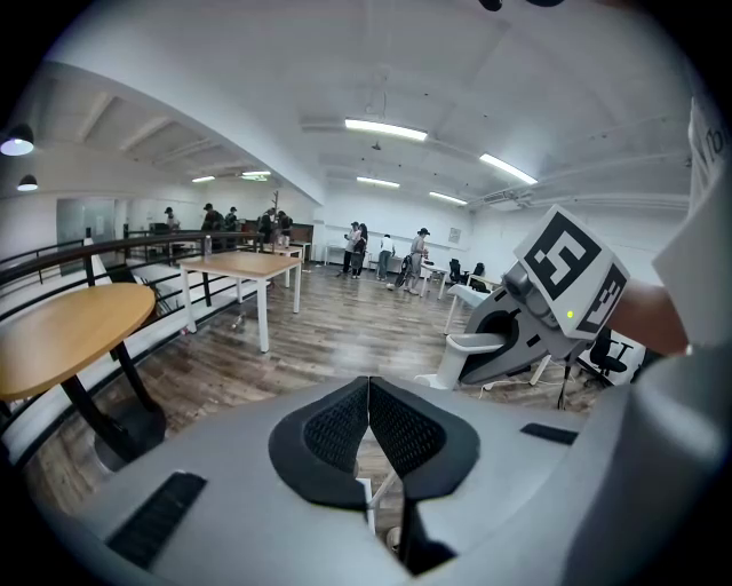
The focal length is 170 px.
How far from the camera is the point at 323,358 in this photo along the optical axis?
1.508 meters

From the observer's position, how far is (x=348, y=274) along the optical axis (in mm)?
5188

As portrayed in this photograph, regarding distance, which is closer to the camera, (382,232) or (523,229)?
(523,229)

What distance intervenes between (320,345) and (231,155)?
5.588 m

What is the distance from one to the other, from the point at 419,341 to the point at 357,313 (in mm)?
1010

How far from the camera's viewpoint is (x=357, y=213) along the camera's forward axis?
558.2 centimetres

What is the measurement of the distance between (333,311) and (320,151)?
170.81 inches

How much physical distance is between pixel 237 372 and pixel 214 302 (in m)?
1.328

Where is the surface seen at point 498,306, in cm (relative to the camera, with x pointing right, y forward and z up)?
(14.8, 16.7, -1.6)

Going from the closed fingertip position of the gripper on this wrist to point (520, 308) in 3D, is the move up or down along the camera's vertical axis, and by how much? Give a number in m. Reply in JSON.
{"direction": "up", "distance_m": 0.037}

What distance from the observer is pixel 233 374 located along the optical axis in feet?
3.484

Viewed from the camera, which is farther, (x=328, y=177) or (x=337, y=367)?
(x=328, y=177)

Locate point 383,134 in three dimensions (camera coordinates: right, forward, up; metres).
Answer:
(0.354, 2.874, 3.292)

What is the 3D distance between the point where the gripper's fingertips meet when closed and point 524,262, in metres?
0.156

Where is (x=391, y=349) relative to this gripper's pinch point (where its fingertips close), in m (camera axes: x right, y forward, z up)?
(0.268, 1.740, -0.588)

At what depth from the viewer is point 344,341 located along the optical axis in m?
1.849

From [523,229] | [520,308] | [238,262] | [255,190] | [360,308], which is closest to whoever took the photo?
[520,308]

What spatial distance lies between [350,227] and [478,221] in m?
4.641

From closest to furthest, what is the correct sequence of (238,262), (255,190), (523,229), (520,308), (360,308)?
(520,308)
(238,262)
(360,308)
(523,229)
(255,190)

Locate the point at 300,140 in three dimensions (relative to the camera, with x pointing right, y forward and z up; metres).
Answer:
(-1.457, 2.939, 3.330)

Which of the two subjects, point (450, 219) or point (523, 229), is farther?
point (450, 219)

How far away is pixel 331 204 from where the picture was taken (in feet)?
18.025

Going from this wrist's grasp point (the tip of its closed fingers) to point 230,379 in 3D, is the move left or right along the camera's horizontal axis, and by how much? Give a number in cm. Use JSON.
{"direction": "left", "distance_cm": 102.4}

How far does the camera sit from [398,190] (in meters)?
5.388

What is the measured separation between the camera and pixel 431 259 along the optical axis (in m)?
5.986

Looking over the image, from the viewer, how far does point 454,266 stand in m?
5.707

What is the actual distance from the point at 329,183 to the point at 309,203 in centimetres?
97.6
